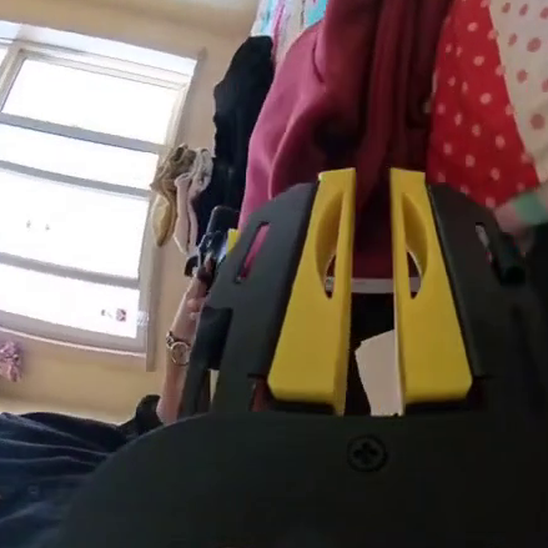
What depth does the camera see the surface at <235, 106> at?
1) 0.84 metres 2) 1.26 metres 3) 0.56 metres
1
Estimate the camera's range to the surface at <136, 99>.
1) 4.34 metres 2) 2.08 metres
2
need distance the surface at <230, 88> to the surface at <136, 99>
1) 7.23 metres 2) 4.37 metres 3) 2.64 metres 4) 1.59 metres
4
